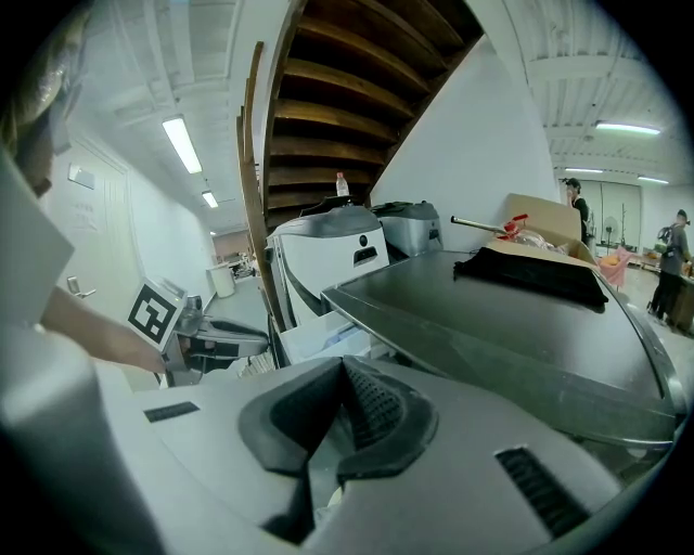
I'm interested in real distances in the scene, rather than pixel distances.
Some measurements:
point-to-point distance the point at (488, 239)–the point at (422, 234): 0.619 metres
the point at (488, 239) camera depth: 1.065 metres
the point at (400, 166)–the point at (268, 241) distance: 1.418 metres
